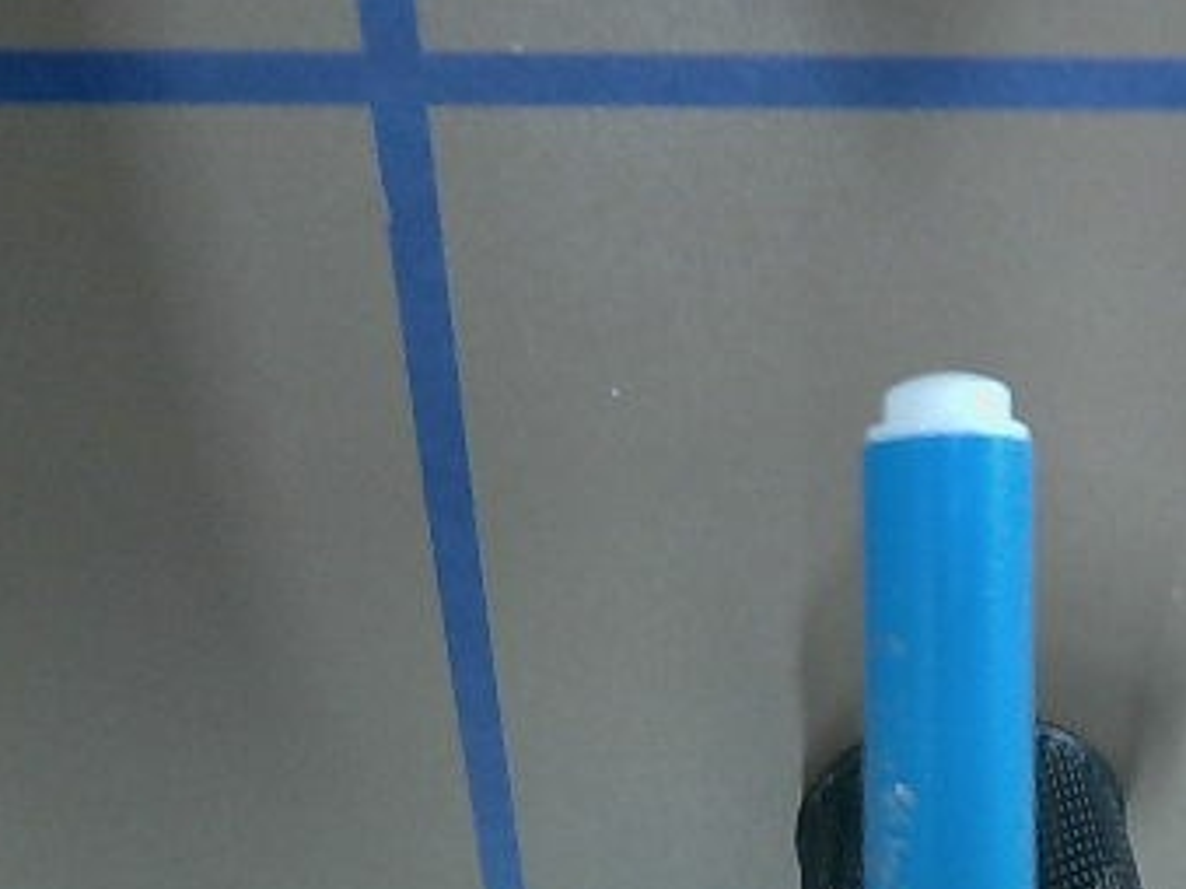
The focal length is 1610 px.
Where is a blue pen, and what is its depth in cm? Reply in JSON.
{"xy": [942, 460], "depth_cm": 12.2}
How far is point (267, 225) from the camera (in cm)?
30.1
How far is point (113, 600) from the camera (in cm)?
35.2
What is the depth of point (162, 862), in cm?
40.2
